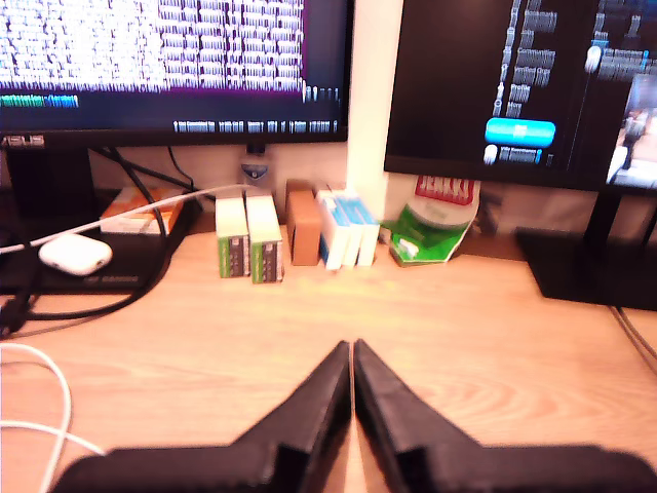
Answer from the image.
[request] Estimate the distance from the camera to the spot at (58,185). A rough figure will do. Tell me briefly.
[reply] Around 21 in.
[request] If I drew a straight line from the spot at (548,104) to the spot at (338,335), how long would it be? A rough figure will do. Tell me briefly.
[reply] Straight line: 12 in.
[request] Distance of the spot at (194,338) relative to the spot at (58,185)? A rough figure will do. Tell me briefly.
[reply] Close to 11 in.
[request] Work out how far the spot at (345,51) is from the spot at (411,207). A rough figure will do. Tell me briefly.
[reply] Around 8 in.
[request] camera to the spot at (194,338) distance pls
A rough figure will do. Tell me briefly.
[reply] Depth: 16 in.
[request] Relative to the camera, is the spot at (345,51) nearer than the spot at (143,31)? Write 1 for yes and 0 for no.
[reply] 0
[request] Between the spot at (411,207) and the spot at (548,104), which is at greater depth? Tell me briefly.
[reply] The spot at (411,207) lies farther out.
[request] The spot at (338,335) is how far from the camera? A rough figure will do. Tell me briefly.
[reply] Close to 16 in.
